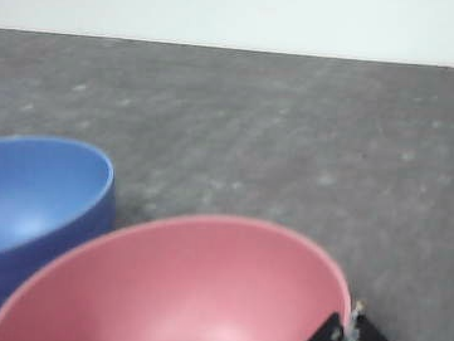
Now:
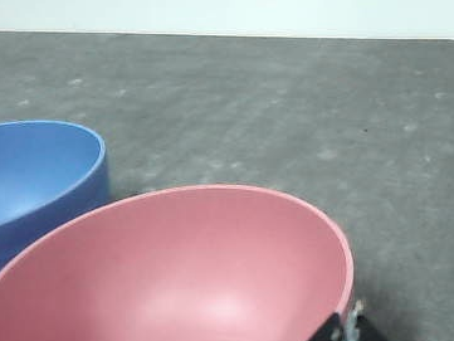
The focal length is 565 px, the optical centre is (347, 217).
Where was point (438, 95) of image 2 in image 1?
[435, 123]
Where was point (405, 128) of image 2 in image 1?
[403, 157]
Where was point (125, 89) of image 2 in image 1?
[128, 100]
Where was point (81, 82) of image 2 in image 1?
[85, 89]
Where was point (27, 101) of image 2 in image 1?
[30, 106]
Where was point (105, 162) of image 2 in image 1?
[112, 186]
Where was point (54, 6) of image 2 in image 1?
[60, 9]
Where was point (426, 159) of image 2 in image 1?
[422, 189]
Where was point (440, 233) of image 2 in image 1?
[433, 266]
